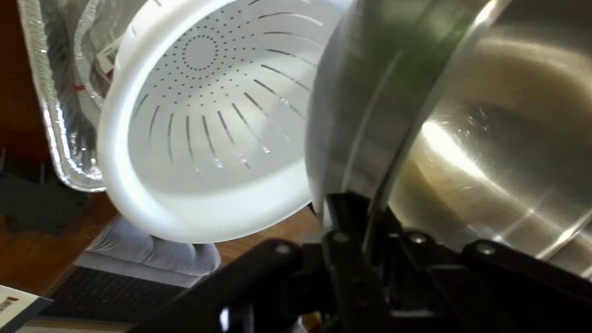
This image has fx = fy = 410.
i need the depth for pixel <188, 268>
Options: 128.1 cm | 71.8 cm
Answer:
128.1 cm
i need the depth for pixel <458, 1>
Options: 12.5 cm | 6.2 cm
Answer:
12.5 cm
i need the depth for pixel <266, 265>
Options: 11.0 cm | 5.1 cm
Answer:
11.0 cm
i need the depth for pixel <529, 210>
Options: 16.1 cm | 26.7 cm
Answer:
26.7 cm
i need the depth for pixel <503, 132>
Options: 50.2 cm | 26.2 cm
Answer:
26.2 cm
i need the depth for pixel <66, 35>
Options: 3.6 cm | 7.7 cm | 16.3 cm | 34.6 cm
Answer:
34.6 cm
